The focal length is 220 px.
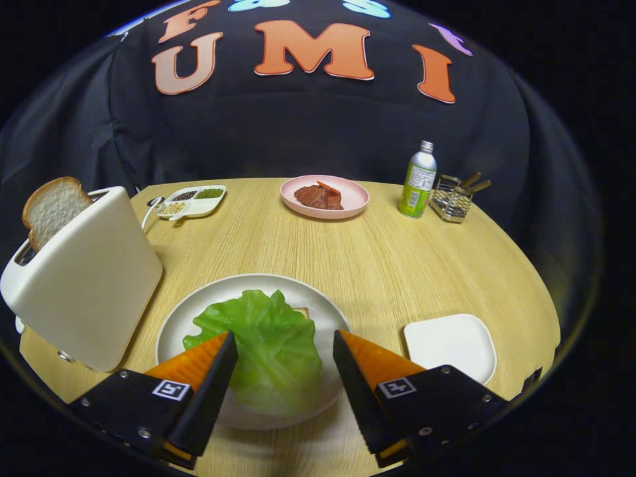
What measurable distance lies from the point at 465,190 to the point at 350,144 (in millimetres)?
398

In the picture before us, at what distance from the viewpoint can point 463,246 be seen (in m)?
0.402

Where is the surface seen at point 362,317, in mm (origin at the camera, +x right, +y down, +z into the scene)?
(58, 109, 247)

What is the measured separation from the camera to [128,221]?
0.588 feet

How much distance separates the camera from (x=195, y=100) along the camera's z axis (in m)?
0.518

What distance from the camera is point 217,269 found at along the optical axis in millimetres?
297

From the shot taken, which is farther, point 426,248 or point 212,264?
point 426,248

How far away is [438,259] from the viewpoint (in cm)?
36.1

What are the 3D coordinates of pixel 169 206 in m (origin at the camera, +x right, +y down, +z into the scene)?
(-0.352, -0.094, 0.428)

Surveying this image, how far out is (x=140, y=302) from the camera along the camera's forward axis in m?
0.192

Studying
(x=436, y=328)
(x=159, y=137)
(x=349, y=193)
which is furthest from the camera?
(x=159, y=137)

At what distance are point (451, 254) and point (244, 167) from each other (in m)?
0.696

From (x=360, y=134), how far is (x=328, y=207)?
380 millimetres

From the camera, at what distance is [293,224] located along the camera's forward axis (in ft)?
1.395

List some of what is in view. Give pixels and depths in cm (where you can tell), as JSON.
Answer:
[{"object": "little wire holder", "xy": [452, 199]}, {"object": "pink plate", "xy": [350, 202], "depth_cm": 51.0}, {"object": "round wooden table", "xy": [385, 265], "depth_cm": 33.7}, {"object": "white toaster", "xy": [85, 291]}, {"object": "divided white dish", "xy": [194, 202], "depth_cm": 44.2}, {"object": "big white plate", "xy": [173, 332], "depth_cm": 17.3}]

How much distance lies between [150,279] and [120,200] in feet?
0.427

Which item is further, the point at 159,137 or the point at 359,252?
the point at 159,137

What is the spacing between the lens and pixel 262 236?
383 millimetres
